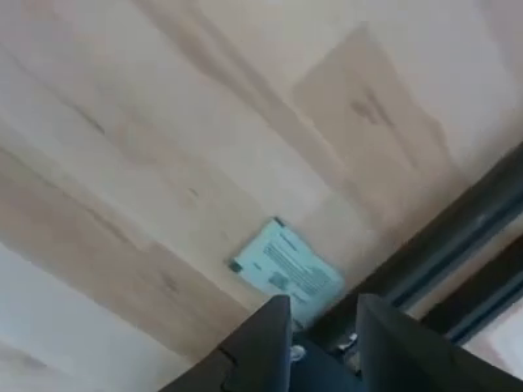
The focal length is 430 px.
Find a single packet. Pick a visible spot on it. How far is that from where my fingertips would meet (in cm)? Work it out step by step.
Where the fingertips would meet: pixel (325, 310), depth ≈ 10.9 cm
Single packet: pixel (289, 272), depth ≈ 22.2 cm
Forward = object depth - fingertip depth = 22.2 - 10.9 = 11.3 cm
Right of the fingertips ≈ -0.8 cm
Down from the fingertips ≈ 0.0 cm
Straight-line distance = √(forward² + right² + down²) = √(11.3² + (-0.8)² + 0.0²) = 11.3 cm
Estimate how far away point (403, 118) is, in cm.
20.1
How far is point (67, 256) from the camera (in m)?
0.191
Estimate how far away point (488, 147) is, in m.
0.221
